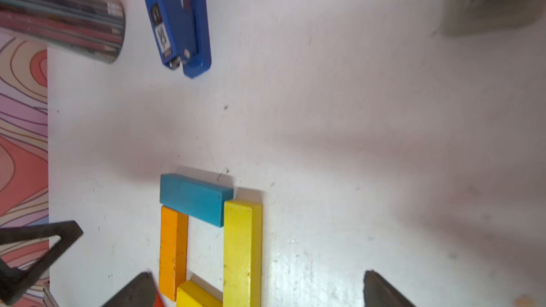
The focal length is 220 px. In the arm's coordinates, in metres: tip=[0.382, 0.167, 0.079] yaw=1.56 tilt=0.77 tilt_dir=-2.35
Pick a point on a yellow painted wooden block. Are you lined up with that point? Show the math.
Yellow painted wooden block: pixel (243, 212)
Spot straight below the gripper: (322, 241)
Offset right in the image ≈ -0.057 m
Offset up in the image ≈ 0.014 m
Image right, in the arm's axes = (cos(yaw), sin(yaw)) = (cos(1.56), sin(1.56)) = (0.011, 1.000)
Image up, in the arm's axes = (-sin(yaw), cos(yaw)) = (-1.000, 0.011)
Move = offset right × image right + offset up × image up = -0.057 × (0.011, 1.000) + 0.014 × (-1.000, 0.011) = (-0.015, -0.057) m
Goal = tip + move = (0.382, 0.167) + (-0.015, -0.057) = (0.367, 0.110) m
Length of the move = √((-0.015)² + (-0.057)²) = 0.059 m
Lined up (within 0.02 m)? 0.059 ≥ 0.02, so no
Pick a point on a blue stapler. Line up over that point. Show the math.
Blue stapler: pixel (179, 23)
Spot straight below the gripper: (322, 241)
Offset right in the image ≈ -0.114 m
Offset up in the image ≈ 0.164 m
Image right, in the arm's axes = (cos(yaw), sin(yaw)) = (cos(1.56), sin(1.56)) = (0.011, 1.000)
Image up, in the arm's axes = (-sin(yaw), cos(yaw)) = (-1.000, 0.011)
Move = offset right × image right + offset up × image up = -0.114 × (0.011, 1.000) + 0.164 × (-1.000, 0.011) = (-0.165, -0.112) m
Goal = tip + move = (0.382, 0.167) + (-0.165, -0.112) = (0.217, 0.055) m
Length of the move = √((-0.165)² + (-0.112)²) = 0.199 m
Lined up before the move (within 0.02 m)? 0.199 ≥ 0.02, so no
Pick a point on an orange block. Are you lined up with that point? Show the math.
Orange block: pixel (173, 254)
Spot straight below the gripper: (322, 241)
Offset right in the image ≈ -0.153 m
Offset up in the image ≈ -0.036 m
Image right, in the arm's axes = (cos(yaw), sin(yaw)) = (cos(1.56), sin(1.56)) = (0.011, 1.000)
Image up, in the arm's axes = (-sin(yaw), cos(yaw)) = (-1.000, 0.011)
Move = offset right × image right + offset up × image up = -0.153 × (0.011, 1.000) + (-0.036) × (-1.000, 0.011) = (0.034, -0.153) m
Goal = tip + move = (0.382, 0.167) + (0.034, -0.153) = (0.416, 0.014) m
Length of the move = √(0.034² + (-0.153)²) = 0.157 m
Lined up (within 0.02 m)? 0.157 ≥ 0.02, so no
